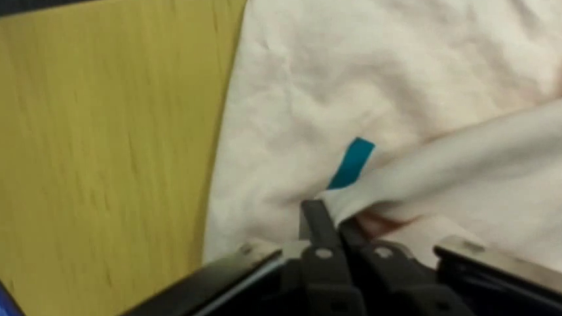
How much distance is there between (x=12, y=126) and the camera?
0.24 metres

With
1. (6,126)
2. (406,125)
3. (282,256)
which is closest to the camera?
(282,256)

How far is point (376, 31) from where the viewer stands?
0.21 m

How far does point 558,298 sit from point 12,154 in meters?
0.24

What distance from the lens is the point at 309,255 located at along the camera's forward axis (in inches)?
5.01

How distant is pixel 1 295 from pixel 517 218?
0.859 feet

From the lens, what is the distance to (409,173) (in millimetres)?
188

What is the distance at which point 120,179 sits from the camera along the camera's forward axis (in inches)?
9.38

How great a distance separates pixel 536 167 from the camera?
0.19 meters

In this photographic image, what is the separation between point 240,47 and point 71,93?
88mm

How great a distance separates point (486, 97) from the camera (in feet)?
0.68

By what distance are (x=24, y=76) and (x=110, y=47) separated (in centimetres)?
4.9

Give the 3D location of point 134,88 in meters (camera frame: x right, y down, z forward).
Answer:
(-0.070, -0.033, 0.229)

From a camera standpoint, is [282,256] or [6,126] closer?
[282,256]

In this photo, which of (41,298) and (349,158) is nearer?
(349,158)

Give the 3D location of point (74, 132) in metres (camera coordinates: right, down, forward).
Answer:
(-0.104, -0.013, 0.237)

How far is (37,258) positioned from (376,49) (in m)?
0.21

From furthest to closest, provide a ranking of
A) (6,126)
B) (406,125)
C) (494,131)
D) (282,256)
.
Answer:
(6,126) > (406,125) > (494,131) > (282,256)

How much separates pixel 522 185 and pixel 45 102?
0.22 metres

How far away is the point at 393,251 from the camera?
0.13 metres

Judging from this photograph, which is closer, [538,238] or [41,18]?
[538,238]

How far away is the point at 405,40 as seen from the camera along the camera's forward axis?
206 mm

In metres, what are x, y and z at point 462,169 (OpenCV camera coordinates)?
(0.068, 0.004, 0.188)
